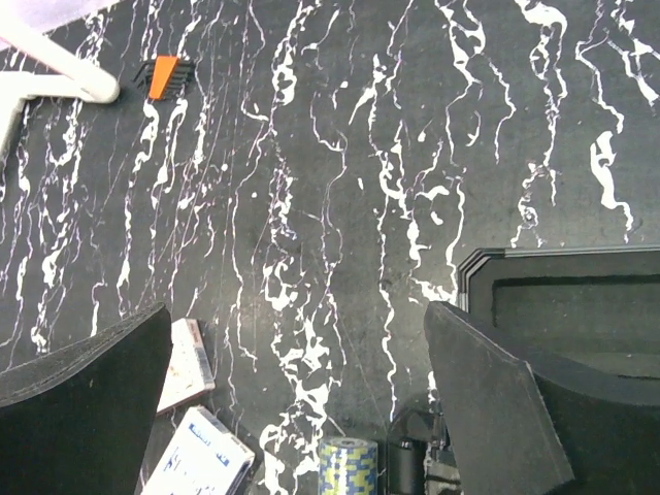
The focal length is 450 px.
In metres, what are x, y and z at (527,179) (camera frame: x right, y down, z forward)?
(0.137, -0.047, 0.318)

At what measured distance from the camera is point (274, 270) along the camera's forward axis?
1.256ft

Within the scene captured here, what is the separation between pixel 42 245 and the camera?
1.699 ft

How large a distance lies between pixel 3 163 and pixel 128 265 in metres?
0.305

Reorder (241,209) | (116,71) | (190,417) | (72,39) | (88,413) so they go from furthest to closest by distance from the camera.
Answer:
1. (72,39)
2. (116,71)
3. (241,209)
4. (190,417)
5. (88,413)

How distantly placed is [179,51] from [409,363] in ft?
1.356

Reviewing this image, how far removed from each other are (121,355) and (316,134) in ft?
1.048

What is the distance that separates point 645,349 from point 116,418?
10.30 inches

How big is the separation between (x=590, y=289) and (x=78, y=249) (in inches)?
19.29

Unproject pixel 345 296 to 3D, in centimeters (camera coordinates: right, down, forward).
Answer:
(1.2, 3.8, 35.2)

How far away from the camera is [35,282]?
0.509 m

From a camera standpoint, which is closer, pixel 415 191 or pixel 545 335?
pixel 545 335

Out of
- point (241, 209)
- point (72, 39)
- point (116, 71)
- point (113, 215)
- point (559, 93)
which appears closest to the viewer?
point (559, 93)

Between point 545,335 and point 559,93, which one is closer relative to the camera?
point 545,335

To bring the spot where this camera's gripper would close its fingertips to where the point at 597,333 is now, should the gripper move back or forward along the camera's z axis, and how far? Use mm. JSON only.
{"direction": "forward", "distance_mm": 106}

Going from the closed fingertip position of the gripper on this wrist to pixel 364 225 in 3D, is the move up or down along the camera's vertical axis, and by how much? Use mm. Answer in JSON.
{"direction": "up", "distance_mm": 38}

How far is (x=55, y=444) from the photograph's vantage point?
76 millimetres

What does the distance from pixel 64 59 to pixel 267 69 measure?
0.218m

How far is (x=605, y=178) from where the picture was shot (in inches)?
11.76

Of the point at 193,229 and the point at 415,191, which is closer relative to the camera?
the point at 415,191

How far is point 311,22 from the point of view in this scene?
0.425 metres

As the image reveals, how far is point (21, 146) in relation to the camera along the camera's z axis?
58.1 centimetres

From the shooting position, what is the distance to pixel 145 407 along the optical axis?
0.119 meters

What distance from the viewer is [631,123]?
30.0 centimetres

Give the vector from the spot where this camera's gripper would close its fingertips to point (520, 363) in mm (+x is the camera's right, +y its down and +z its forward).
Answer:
(48, 2, -59)

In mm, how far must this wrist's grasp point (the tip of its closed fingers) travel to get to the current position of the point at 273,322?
230

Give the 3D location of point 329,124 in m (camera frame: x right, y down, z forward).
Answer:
(-0.001, -0.107, 0.392)
